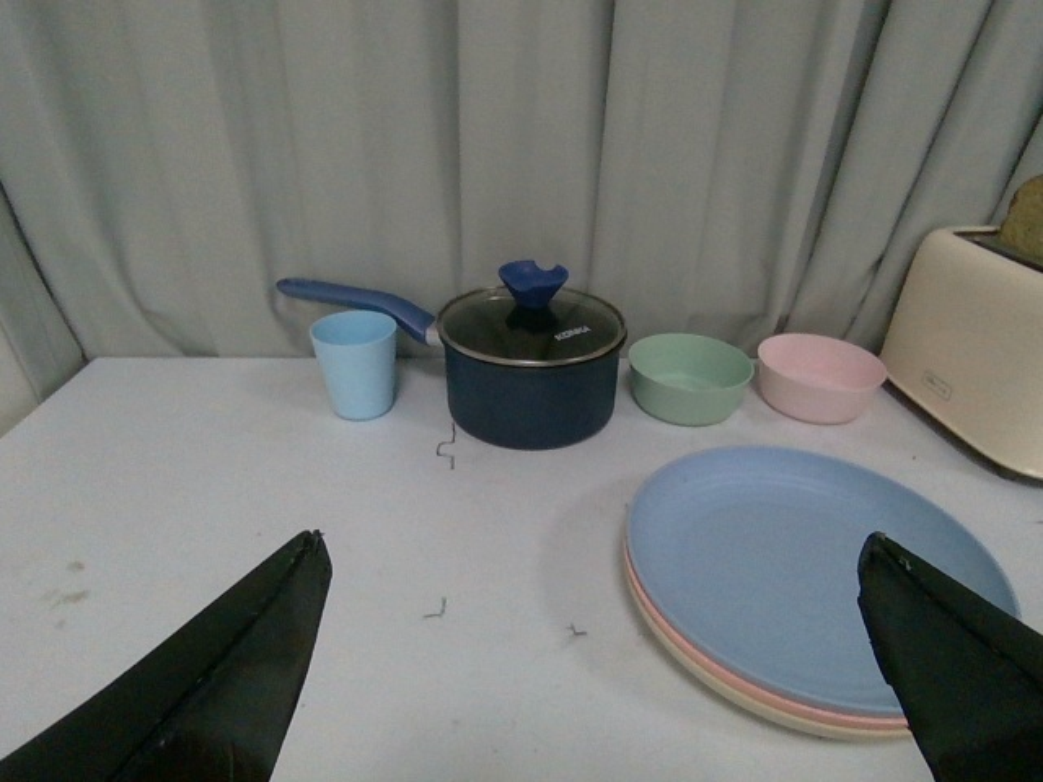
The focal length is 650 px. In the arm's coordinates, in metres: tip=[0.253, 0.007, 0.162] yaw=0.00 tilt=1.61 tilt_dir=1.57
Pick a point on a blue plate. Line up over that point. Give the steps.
Blue plate: at (743, 536)
Where the gripper would land: below the image
Error right in the image ≈ 0.159 m
Error up in the image ≈ 0.282 m
Image right, in the arm's axes = (cos(yaw), sin(yaw)) = (cos(0.00), sin(0.00)) = (1.000, 0.000)
Image up, in the arm's axes = (-sin(yaw), cos(yaw)) = (0.000, 1.000)
Move = error right × image right + error up × image up = 0.159 × (1.000, 0.000) + 0.282 × (0.000, 1.000) = (0.159, 0.282) m
Target = tip + move = (0.253, 0.007) + (0.159, 0.282) = (0.412, 0.289) m
Length of the move = √(0.159² + 0.282²) = 0.324 m
Lined up already (within 0.02 m)? 0.324 ≥ 0.02, so no
